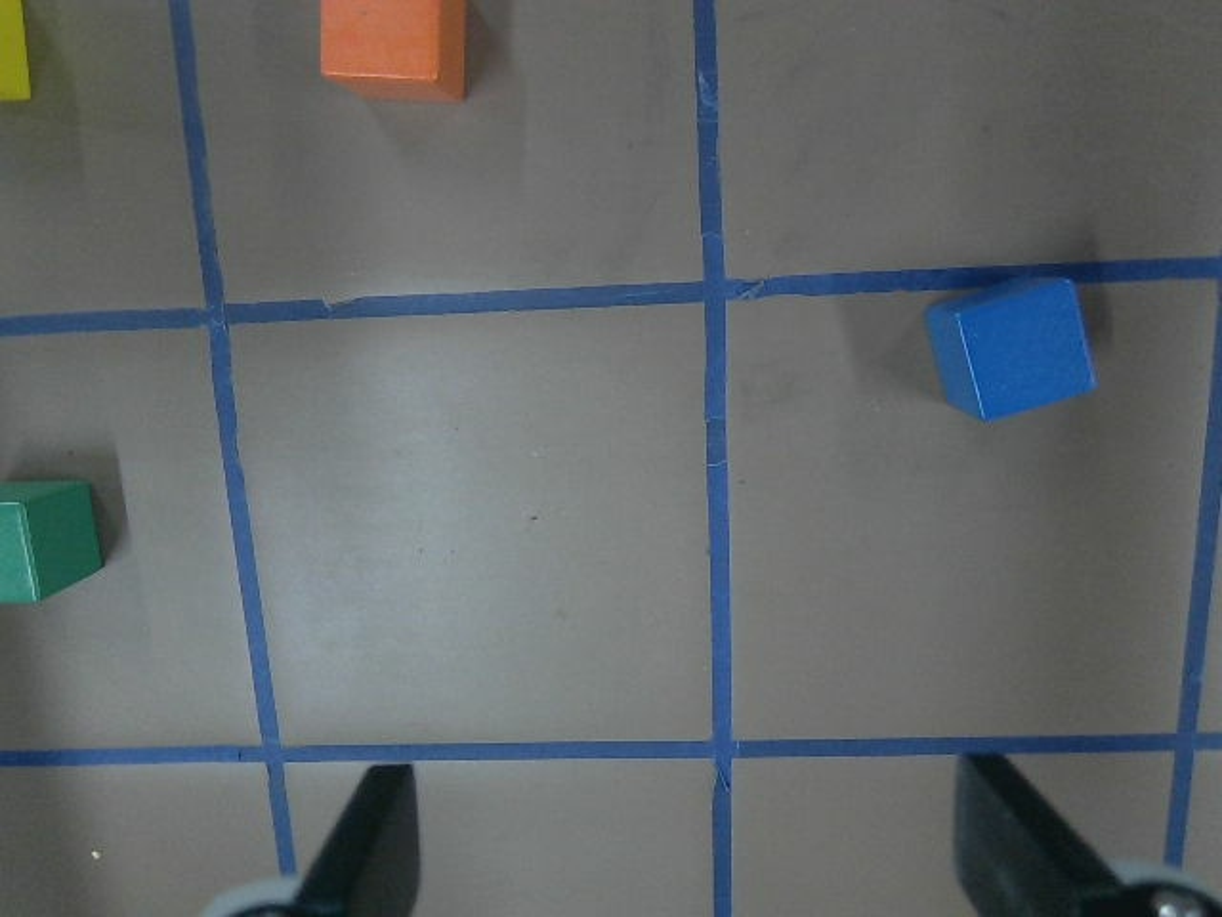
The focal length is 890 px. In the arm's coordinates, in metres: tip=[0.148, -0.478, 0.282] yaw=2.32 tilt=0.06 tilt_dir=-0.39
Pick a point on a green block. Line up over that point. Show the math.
Green block: pixel (48, 533)
Spot straight below the gripper: (674, 494)
Offset right in the image ≈ -0.302 m
Offset up in the image ≈ -0.010 m
Image right, in the arm's axes = (cos(yaw), sin(yaw)) = (cos(2.32), sin(2.32)) = (-0.681, 0.732)
Image up, in the arm's axes = (-sin(yaw), cos(yaw)) = (-0.732, -0.681)
Move = offset right * image right + offset up * image up = -0.302 * (-0.681, 0.732) + (-0.010) * (-0.732, -0.681) = (0.213, -0.214) m
Goal = tip + move = (0.148, -0.478) + (0.213, -0.214) = (0.361, -0.692) m
Distance to move = sqrt(0.213^2 + (-0.214)^2) = 0.302 m
Lined up before the move (within 0.02 m)? 0.302 >= 0.02, so no
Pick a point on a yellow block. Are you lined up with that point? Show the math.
Yellow block: pixel (14, 65)
Spot straight below the gripper: (674, 494)
Offset right in the image ≈ -0.301 m
Offset up in the image ≈ 0.210 m
Image right, in the arm's axes = (cos(yaw), sin(yaw)) = (cos(2.32), sin(2.32)) = (-0.681, 0.732)
Image up, in the arm's axes = (-sin(yaw), cos(yaw)) = (-0.732, -0.681)
Move = offset right * image right + offset up * image up = -0.301 * (-0.681, 0.732) + 0.210 * (-0.732, -0.681) = (0.051, -0.363) m
Goal = tip + move = (0.148, -0.478) + (0.051, -0.363) = (0.199, -0.841) m
Distance to move = sqrt(0.051^2 + (-0.363)^2) = 0.367 m
Lined up (within 0.02 m)? 0.367 >= 0.02, so no
